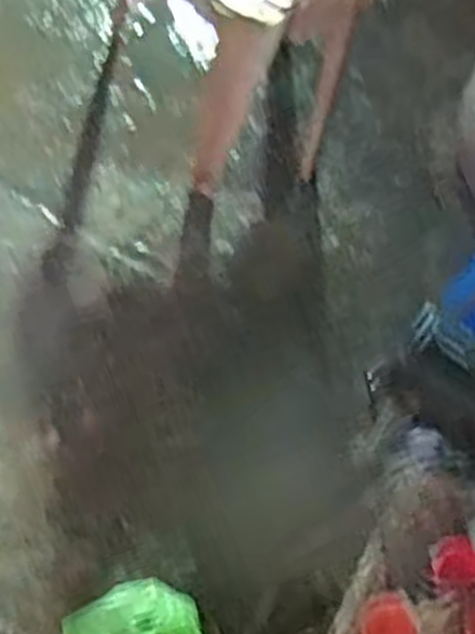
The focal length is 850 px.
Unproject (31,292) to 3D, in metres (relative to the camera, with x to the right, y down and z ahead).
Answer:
(-0.396, -0.047, 1.638)

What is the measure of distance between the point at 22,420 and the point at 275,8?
819 mm

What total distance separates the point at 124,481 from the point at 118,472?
2.0cm

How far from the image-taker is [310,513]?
140.6cm

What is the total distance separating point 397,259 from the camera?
1827 mm

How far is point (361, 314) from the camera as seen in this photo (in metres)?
1.815

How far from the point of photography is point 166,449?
1529 mm

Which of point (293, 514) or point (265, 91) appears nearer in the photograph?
point (293, 514)

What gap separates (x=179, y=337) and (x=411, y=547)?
0.973 metres

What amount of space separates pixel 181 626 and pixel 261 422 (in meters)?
0.448

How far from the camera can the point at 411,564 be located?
0.769 m

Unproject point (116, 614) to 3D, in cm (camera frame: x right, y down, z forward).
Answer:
(-18.6, 45.6, 125.0)

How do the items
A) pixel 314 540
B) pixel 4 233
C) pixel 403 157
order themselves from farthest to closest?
1. pixel 403 157
2. pixel 4 233
3. pixel 314 540

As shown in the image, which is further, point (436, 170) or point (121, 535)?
point (436, 170)

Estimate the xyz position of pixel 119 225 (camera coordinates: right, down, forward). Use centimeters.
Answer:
(-23.5, -17.6, 171.3)

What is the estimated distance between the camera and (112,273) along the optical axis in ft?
5.601

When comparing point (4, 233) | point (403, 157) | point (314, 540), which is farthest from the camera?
point (403, 157)

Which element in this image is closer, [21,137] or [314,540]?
[314,540]

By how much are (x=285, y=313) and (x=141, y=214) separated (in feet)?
1.131

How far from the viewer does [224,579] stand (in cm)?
137.1

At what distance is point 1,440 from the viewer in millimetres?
1472

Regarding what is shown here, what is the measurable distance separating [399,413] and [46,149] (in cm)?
88.0

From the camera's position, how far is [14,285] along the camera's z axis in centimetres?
163.8
